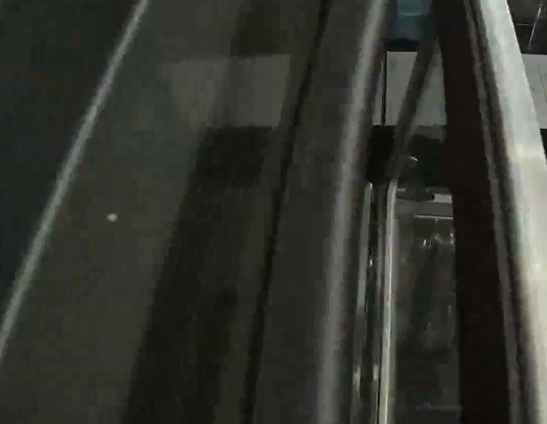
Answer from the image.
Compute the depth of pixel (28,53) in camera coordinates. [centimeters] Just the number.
11.9
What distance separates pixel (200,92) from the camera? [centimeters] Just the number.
16.0
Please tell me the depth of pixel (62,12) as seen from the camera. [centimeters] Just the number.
12.8
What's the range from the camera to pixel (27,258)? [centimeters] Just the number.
8.3
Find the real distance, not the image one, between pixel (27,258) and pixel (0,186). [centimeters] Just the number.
1.9
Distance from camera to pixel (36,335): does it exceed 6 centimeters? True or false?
true
